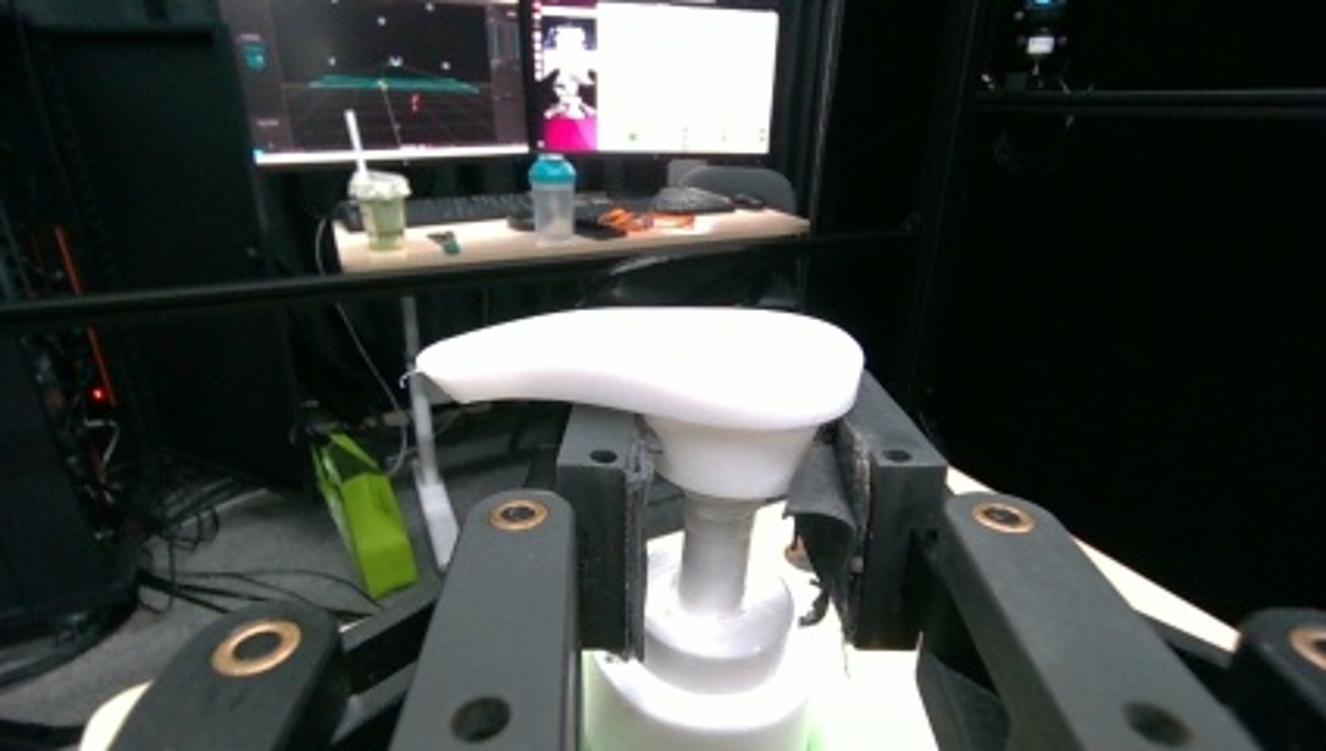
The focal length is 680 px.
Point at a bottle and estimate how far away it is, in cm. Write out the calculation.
Pixel: (548, 173)
Edge pixels: (551, 154), (551, 239)
Span in the image = 239 - 154 = 85 px
Physical span ~ 15.7 cm
Distance from the camera = focal length * physical span / span in the image = 680 * 15.7 / 85 = 125.6 cm
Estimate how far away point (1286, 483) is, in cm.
105.0
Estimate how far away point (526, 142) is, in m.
1.62
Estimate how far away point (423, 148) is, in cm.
151.0
